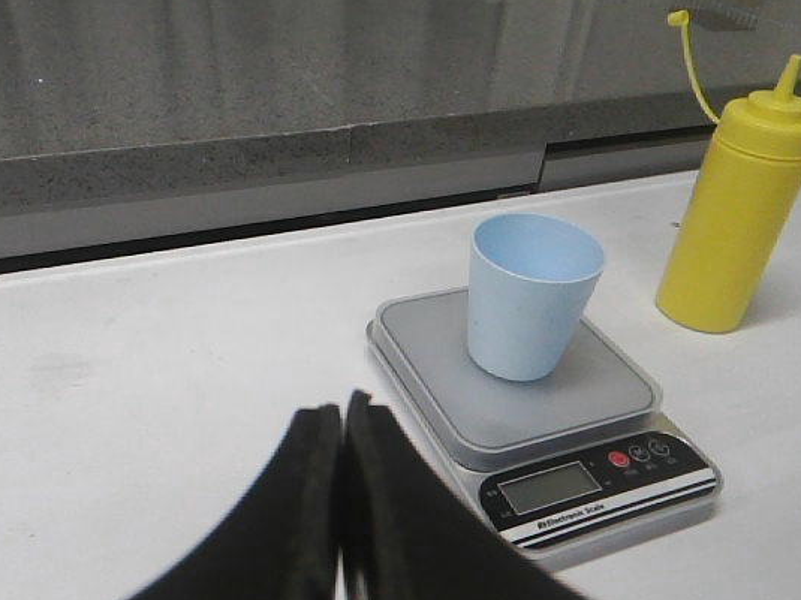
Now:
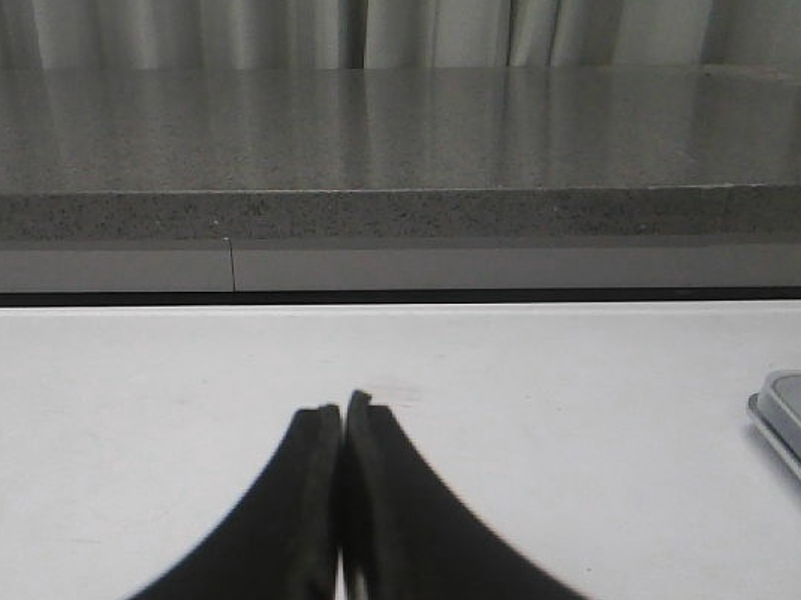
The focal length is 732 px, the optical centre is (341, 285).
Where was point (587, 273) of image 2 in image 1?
[244, 212]
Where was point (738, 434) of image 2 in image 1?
[361, 355]
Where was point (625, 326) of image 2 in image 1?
[278, 261]
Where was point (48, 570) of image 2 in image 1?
out of view
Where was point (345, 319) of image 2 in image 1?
[5, 292]
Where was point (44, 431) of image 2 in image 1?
out of view
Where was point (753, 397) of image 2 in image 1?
[370, 324]
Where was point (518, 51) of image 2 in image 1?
out of view
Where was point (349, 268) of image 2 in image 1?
[2, 237]
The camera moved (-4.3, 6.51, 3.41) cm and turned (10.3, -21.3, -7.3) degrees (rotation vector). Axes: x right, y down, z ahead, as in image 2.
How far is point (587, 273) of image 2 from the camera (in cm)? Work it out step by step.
Match in image 1: (244, 212)
Lens distortion: small
With the camera's turn undone = (244, 212) rotated by (-10.3, 21.3, 7.3) degrees = (522, 351)
Disparity in y = 351 − 273 = 78 px
Pixels from centre = 351 − 285 = 66 px
Depth = (focal length × move down − pixels from centre × move ahead) ÷ disparity = (732 × 6.51 − 66 × 3.41) ÷ 78 = (4765.32 − 225.06) ÷ 78 = 4540.26 ÷ 78 = 58.2 cm
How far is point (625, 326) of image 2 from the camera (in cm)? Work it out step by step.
Match in image 1: (278, 261)
Lens distortion: small
With the camera's turn undone = (278, 261) rotated by (-10.3, 21.3, 7.3) degrees = (552, 406)
Disparity in y = 406 − 326 = 80 px
Pixels from centre = 406 − 285 = 121 px
Depth = (focal length × move down − pixels from centre × move ahead) ÷ disparity = (732 × 6.51 − 121 × 3.41) ÷ 80 = (4765.32 − 412.61) ÷ 80 = 4352.71 ÷ 80 = 54.4 cm
